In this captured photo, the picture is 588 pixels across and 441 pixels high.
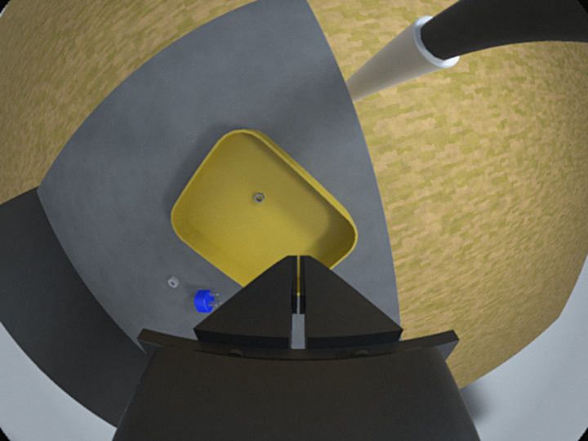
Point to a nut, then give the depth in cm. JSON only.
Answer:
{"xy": [256, 199], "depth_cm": 32.5}

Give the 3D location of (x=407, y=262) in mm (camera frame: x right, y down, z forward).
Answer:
(708, 261, 1250)

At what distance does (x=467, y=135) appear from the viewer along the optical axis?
92.4cm

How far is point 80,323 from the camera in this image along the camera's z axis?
37.1 centimetres

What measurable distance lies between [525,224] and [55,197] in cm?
264.2

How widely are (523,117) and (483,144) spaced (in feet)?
1.670

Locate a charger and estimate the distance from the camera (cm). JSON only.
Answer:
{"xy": [205, 300], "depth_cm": 37.7}

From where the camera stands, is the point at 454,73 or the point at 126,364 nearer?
the point at 126,364

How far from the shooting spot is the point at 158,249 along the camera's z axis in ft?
1.234

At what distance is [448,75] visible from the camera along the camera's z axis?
0.803 m

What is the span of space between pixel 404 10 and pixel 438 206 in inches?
43.63

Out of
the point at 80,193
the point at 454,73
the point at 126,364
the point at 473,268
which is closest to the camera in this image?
the point at 80,193

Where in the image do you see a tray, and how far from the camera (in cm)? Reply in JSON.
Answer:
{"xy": [266, 224], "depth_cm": 34.8}

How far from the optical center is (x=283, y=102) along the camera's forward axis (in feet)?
0.909

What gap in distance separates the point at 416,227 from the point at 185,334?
1.222 metres

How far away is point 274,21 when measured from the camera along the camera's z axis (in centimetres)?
22.6

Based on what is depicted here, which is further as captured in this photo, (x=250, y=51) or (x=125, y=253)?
(x=125, y=253)

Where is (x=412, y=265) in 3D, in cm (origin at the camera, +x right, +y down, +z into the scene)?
(74.4, 28.1, 125.8)

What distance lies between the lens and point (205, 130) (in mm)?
292

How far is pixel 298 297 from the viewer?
41.1 cm
